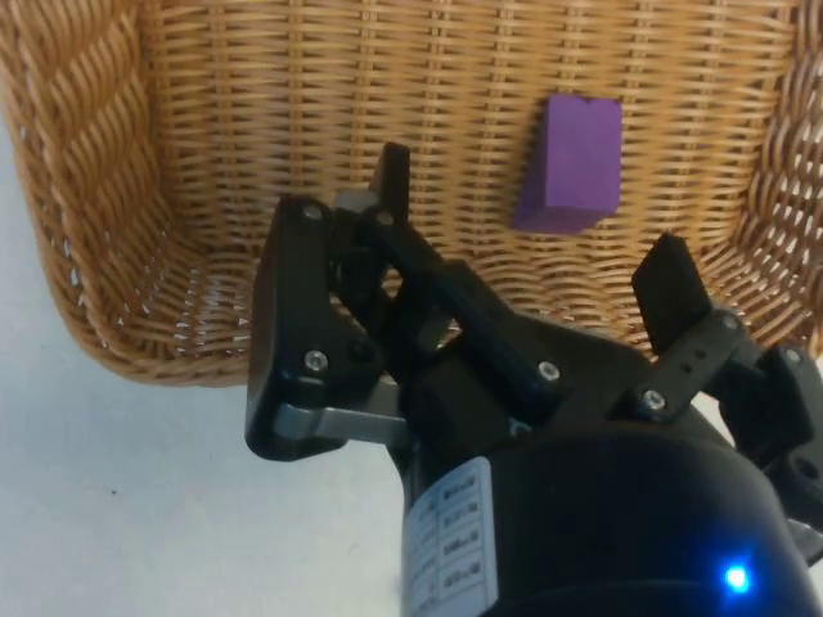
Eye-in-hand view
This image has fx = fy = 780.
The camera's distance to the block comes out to 11.4 in.
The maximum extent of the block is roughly 2.1 in.
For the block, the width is 1.4 in.
